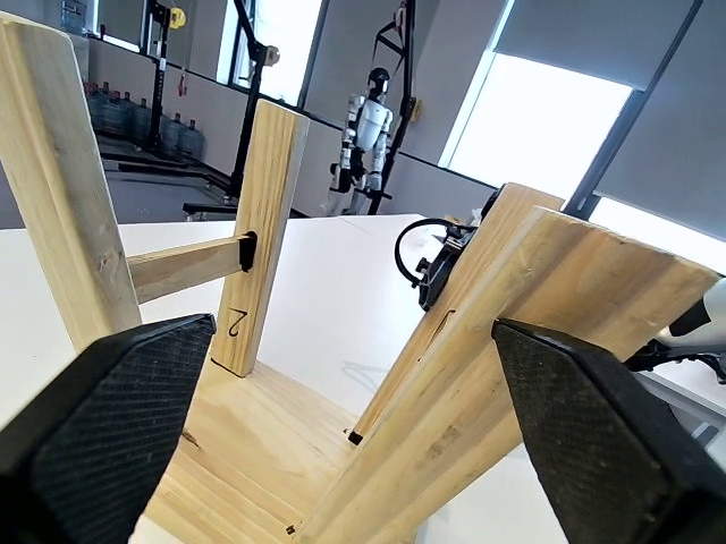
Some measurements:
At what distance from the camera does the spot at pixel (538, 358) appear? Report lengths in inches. 3.0 in.
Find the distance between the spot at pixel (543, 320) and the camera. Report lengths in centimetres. 9.6 cm.
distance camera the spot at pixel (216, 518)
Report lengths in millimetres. 203 mm.
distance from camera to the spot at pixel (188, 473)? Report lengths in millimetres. 221 mm.
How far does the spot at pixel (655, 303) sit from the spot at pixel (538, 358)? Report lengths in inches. 1.6 in.
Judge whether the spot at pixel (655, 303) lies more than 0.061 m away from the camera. Yes.
